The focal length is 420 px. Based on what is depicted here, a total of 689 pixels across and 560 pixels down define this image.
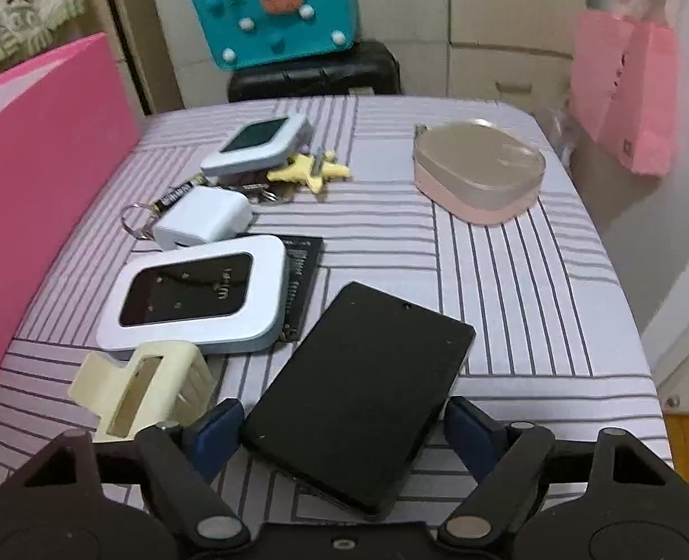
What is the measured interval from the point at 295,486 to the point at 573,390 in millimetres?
119

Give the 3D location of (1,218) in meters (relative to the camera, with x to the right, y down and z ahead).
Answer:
(-0.202, -0.041, 0.186)

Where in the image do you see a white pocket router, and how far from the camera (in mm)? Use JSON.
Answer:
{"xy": [202, 295], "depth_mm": 177}

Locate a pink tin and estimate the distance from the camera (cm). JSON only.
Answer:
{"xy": [479, 179], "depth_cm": 21.6}

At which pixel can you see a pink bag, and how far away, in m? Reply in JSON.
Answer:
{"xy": [626, 94], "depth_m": 0.563}

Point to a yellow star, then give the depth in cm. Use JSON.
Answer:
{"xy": [309, 171], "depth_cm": 25.2}

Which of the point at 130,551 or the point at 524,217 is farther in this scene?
the point at 524,217

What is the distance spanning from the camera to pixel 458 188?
0.727ft

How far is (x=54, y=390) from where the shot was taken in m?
0.170

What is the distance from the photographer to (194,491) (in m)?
0.063

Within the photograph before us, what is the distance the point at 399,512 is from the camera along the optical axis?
0.127 m

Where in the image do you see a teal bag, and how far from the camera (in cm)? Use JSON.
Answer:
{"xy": [281, 15], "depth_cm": 73.0}

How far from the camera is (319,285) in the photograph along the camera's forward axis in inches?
8.16

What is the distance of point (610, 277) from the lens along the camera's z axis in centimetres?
19.7

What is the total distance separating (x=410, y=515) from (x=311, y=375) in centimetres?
6.2

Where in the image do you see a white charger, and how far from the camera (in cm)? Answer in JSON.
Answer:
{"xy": [205, 216], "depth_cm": 21.4}

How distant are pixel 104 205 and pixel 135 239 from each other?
0.209 ft

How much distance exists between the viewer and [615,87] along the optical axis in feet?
1.996

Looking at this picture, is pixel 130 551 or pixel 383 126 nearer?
pixel 130 551

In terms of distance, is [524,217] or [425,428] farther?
[524,217]

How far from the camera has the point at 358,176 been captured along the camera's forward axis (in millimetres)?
270

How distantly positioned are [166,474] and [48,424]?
0.476 feet

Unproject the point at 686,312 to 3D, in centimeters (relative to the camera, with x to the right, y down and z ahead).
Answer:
(61.4, 4.4, 57.1)
